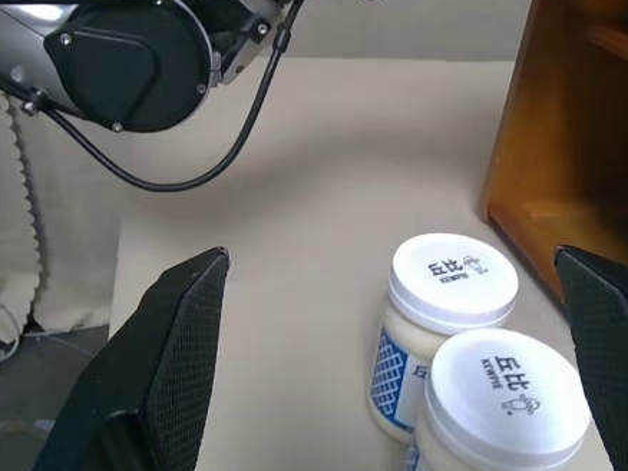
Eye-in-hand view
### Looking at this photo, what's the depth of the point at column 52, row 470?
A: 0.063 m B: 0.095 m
A

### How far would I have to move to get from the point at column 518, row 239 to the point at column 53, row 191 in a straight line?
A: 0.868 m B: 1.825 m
A

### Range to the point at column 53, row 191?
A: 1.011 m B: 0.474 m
A

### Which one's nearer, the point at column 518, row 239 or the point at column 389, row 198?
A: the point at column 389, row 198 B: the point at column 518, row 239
B

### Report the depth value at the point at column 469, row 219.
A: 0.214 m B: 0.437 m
B

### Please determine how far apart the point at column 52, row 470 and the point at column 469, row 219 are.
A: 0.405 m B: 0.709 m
A

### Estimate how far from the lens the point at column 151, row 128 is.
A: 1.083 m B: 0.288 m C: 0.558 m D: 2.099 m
B

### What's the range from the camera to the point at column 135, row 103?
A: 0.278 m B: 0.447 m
A

